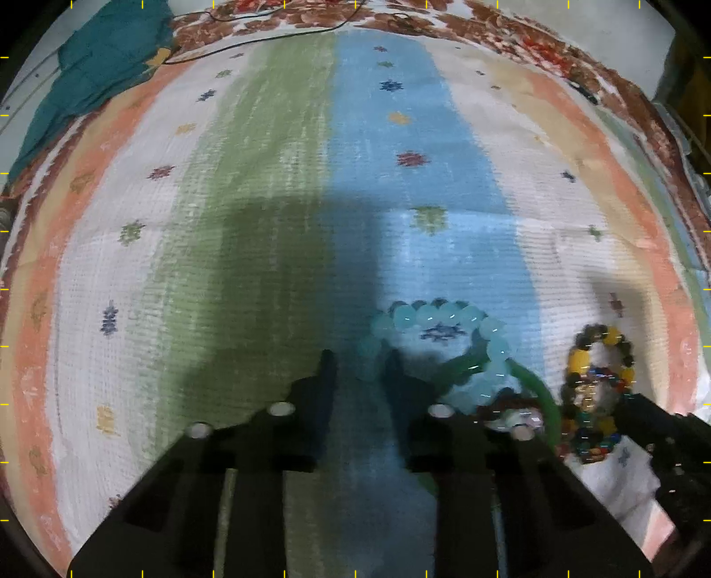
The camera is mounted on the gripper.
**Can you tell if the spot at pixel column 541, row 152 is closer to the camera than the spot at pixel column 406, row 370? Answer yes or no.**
No.

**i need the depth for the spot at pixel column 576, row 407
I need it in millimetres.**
108 millimeters.

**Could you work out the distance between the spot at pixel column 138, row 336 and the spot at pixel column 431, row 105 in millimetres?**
276 millimeters.

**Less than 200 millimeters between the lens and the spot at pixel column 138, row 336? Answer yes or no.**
Yes.

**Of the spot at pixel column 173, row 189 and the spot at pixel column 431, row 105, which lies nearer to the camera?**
The spot at pixel column 173, row 189.

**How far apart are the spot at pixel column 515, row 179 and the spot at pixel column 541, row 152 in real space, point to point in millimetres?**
71 millimeters.

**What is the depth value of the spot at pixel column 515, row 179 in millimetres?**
165 millimeters.

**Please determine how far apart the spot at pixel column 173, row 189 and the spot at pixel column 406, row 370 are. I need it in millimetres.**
183 millimeters.

